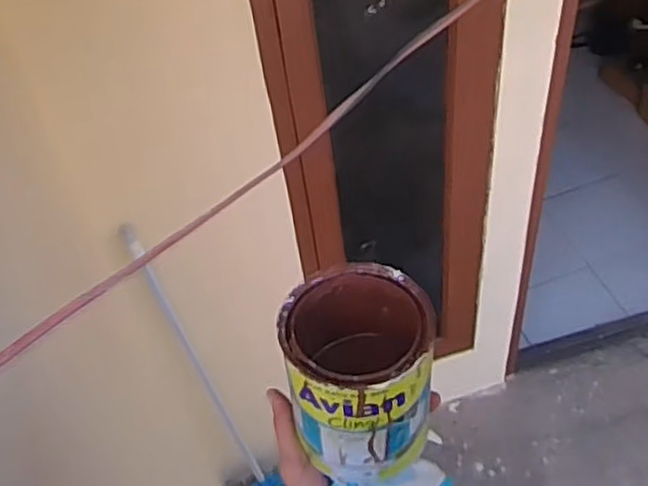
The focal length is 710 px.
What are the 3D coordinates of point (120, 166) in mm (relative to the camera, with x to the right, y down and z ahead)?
(-385, -146, 1354)

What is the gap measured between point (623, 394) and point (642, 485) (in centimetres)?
29.4

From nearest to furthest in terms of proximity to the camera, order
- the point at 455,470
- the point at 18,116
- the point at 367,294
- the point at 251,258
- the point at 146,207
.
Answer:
1. the point at 367,294
2. the point at 18,116
3. the point at 146,207
4. the point at 251,258
5. the point at 455,470

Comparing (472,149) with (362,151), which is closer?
(472,149)

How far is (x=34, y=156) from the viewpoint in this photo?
1231mm

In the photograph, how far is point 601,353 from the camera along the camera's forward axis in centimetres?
243.8

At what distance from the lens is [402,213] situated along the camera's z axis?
246.3 cm

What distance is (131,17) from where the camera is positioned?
115.2 centimetres

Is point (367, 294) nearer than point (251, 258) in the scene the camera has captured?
Yes

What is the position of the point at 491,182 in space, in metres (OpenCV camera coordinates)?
(0.399, -0.145, 1.687)

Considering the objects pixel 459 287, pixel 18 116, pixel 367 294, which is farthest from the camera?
pixel 459 287

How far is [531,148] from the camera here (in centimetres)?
163.5

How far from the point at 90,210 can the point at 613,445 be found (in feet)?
5.909

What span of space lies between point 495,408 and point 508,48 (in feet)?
4.394

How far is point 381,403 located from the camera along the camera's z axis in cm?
45.7

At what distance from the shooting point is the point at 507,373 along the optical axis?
7.791ft

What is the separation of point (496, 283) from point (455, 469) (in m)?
0.651

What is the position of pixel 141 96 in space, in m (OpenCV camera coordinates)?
(-0.323, -0.258, 1.256)

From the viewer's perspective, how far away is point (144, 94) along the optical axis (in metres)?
1.253

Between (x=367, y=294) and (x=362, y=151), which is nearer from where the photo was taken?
(x=367, y=294)

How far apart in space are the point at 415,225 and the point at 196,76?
52.28 inches

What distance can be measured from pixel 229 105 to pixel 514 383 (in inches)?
59.96

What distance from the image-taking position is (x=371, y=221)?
8.256 feet
